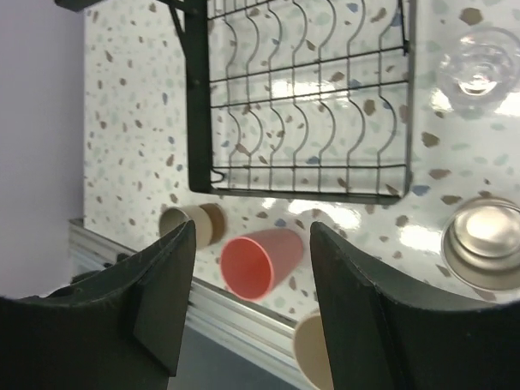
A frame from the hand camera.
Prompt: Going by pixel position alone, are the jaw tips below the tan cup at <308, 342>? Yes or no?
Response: No.

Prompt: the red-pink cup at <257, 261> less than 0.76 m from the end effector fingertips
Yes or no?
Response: yes

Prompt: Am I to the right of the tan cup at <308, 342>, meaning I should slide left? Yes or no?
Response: no

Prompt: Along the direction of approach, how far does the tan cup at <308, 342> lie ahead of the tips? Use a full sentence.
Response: Only counting the approach direction, the tan cup at <308, 342> is forward of the fingertip plane by 2.2 cm.

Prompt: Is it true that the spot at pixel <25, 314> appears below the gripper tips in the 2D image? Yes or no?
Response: Yes.

